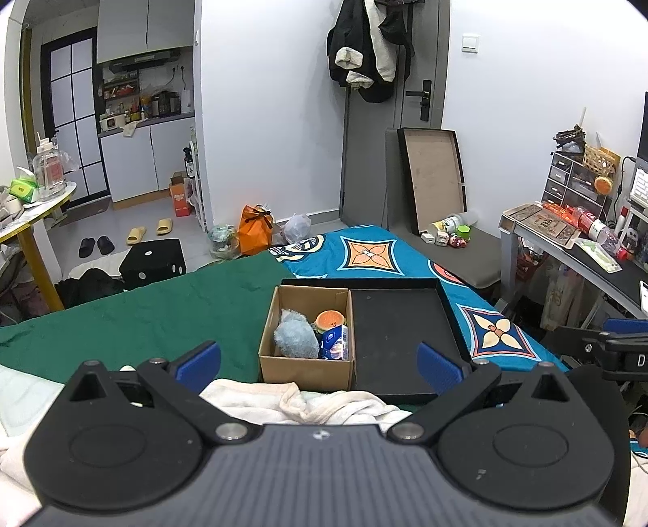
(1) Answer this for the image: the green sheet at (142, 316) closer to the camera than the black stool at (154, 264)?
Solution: Yes
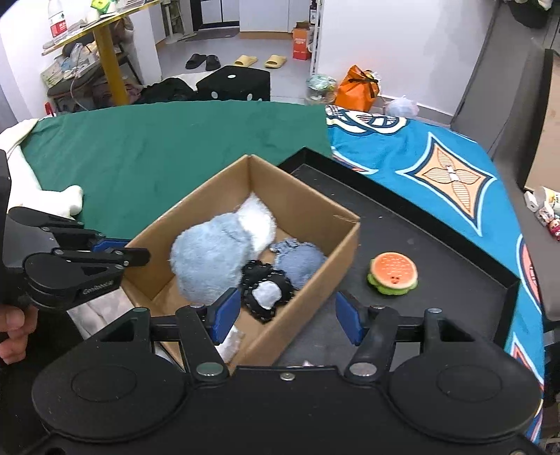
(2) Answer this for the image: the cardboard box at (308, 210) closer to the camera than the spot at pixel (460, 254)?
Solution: Yes
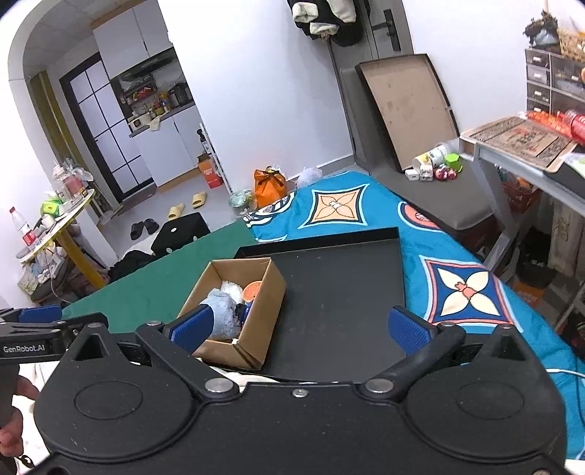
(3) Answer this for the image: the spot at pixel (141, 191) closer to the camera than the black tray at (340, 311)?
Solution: No
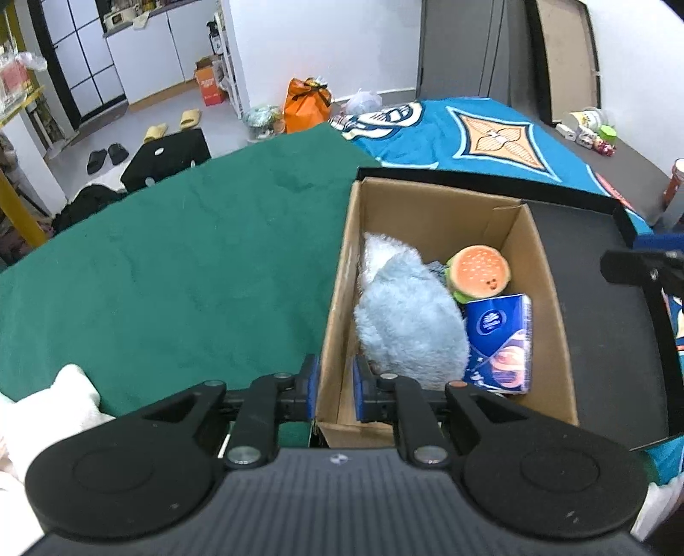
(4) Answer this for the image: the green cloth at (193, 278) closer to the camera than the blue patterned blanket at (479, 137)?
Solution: Yes
